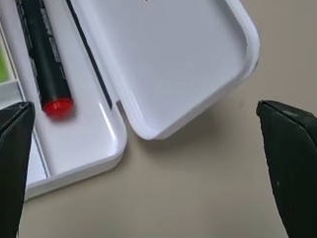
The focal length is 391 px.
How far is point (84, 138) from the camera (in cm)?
21.3
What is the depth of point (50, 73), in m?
0.22
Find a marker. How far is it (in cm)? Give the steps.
Pixel: (37, 34)
Opposite edges: (25, 39), (52, 31)
Apparent span = √((52 − 25)² + (39 − 31)²) = 28 px
Actual span ≈ 1.6 cm
Distance = focal length × actual span ÷ apparent span = 391 × 1.6 ÷ 28 = 22.3 cm
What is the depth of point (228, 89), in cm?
16.7
